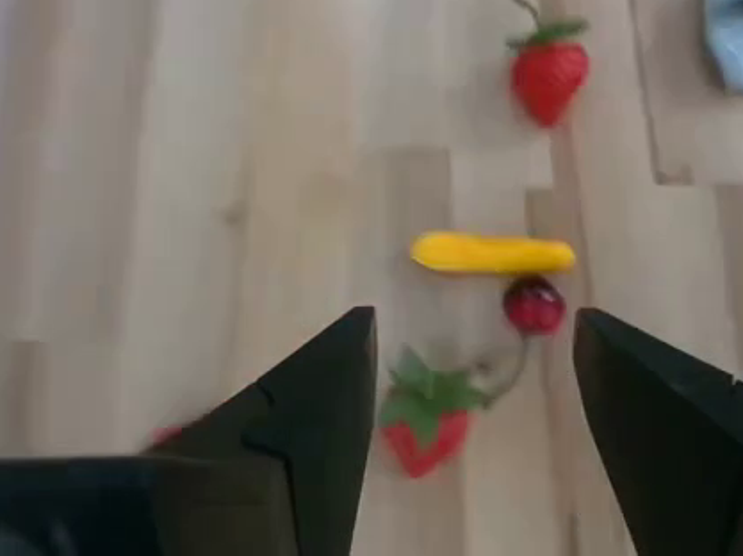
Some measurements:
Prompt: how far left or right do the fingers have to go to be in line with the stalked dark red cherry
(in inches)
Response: right 1.0 inches

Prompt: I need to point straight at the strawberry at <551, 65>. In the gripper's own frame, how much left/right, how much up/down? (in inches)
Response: right 1.4 inches, up 1.5 inches

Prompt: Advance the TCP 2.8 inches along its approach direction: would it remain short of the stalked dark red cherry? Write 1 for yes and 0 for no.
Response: 1

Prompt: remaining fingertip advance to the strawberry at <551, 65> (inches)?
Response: 5.7 inches

